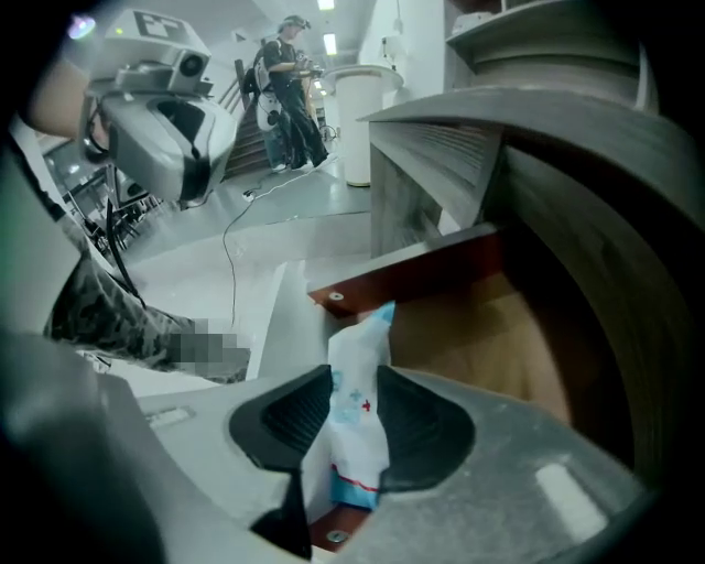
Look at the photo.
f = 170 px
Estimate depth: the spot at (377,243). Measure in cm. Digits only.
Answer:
89.6
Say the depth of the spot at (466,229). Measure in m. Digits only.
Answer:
0.101
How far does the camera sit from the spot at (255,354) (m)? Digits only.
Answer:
0.089
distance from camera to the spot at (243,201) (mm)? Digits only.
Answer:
1108
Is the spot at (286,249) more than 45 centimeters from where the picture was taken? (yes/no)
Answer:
yes
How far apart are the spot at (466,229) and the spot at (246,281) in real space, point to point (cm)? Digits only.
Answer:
118.7
